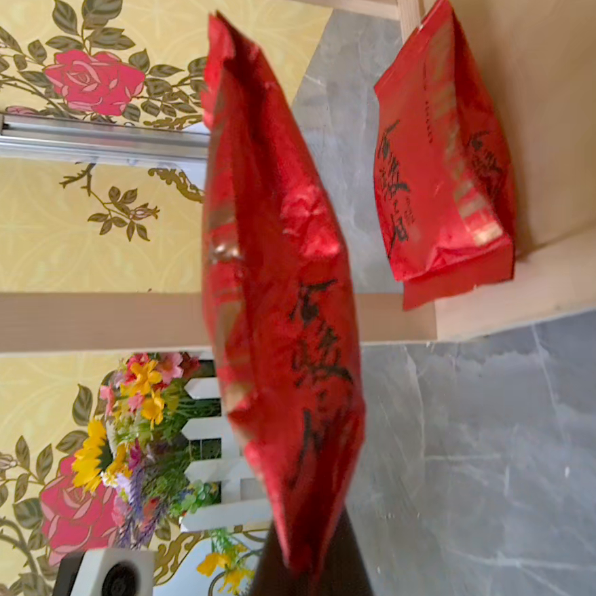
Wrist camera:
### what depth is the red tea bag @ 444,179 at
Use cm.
16.3

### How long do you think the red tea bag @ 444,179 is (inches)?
4.1

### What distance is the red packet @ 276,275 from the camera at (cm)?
9.3

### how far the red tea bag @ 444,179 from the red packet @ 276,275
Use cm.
9.4

